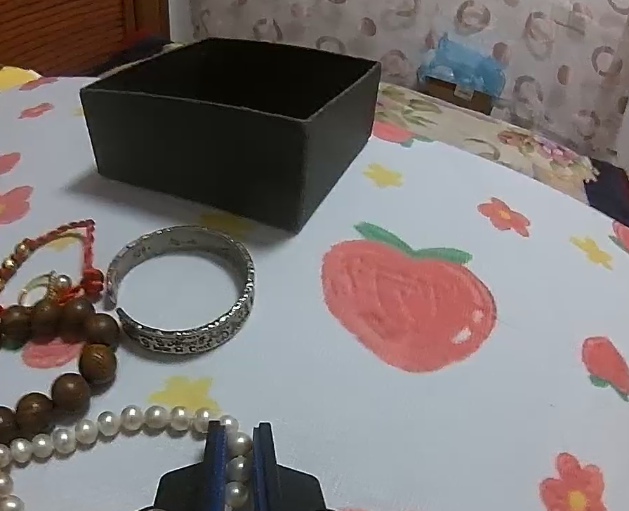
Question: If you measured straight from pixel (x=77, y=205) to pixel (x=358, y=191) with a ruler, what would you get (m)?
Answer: 0.153 m

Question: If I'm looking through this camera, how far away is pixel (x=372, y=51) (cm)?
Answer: 192.2 cm

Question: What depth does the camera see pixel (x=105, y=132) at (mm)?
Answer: 205 mm

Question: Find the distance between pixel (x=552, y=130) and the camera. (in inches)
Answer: 69.8 in

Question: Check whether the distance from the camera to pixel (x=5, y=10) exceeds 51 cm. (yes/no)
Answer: yes

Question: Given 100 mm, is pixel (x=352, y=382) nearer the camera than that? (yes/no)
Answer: no

